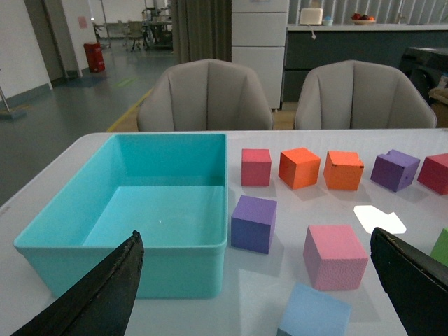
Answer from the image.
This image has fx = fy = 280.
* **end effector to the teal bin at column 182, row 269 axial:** 141 mm
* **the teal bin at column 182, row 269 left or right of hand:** left
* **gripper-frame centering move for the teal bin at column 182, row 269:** left by 56 mm; down by 185 mm
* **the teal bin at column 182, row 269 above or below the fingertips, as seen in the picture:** below
